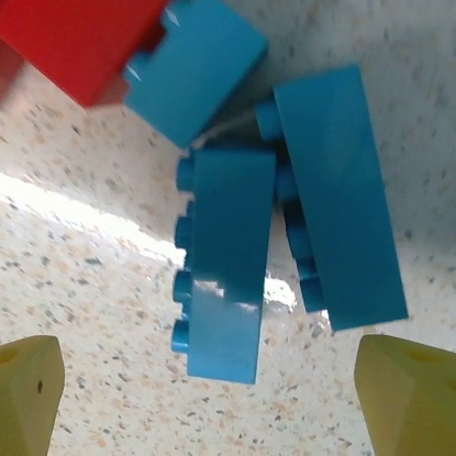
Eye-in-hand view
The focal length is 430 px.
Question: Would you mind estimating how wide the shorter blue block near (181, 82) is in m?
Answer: 0.020 meters

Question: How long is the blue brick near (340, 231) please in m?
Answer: 0.062 meters

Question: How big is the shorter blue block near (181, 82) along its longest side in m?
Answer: 0.031 meters

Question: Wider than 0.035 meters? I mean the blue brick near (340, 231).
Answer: nope

